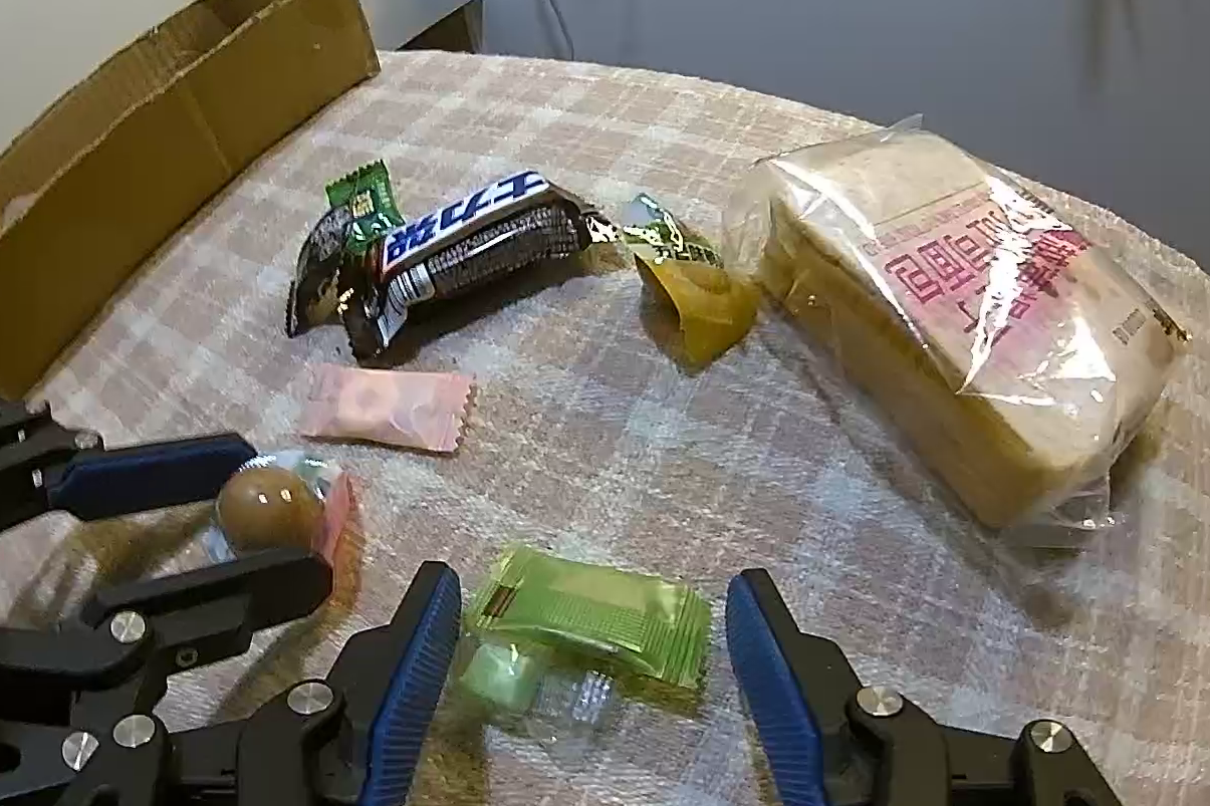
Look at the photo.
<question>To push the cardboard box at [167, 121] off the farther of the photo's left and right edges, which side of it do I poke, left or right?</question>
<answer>left</answer>
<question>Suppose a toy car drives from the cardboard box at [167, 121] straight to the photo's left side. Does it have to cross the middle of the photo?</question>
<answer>no</answer>
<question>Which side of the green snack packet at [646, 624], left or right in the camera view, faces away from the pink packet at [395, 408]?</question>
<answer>right</answer>
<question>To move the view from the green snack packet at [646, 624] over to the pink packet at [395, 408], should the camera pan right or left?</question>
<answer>left</answer>
